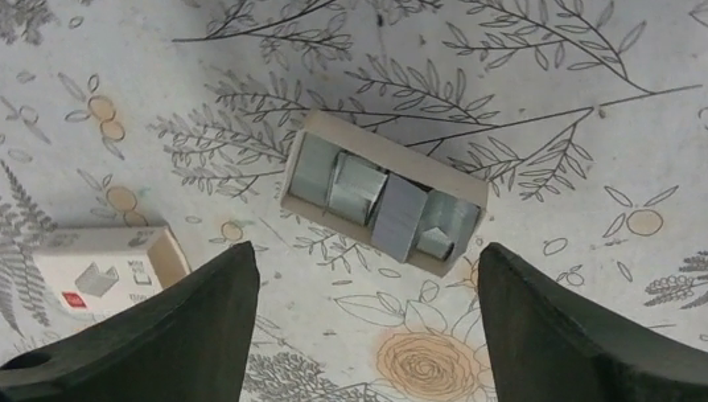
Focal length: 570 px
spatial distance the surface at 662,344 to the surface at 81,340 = 8.6 cm
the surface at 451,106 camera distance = 15.3 cm
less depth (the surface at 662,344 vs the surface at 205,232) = the surface at 662,344
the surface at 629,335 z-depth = 8.5 cm
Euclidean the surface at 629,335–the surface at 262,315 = 16.2 cm
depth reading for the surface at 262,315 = 22.5 cm
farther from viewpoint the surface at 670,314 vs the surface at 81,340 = the surface at 670,314
